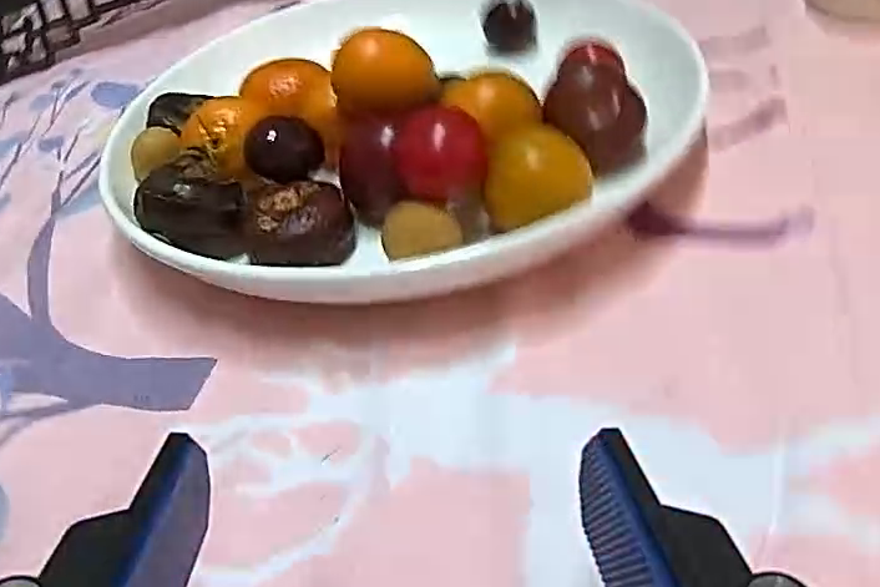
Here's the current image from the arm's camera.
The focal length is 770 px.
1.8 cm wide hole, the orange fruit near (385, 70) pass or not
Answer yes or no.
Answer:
no
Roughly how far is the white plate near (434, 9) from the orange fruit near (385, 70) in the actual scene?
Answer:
14.7 cm
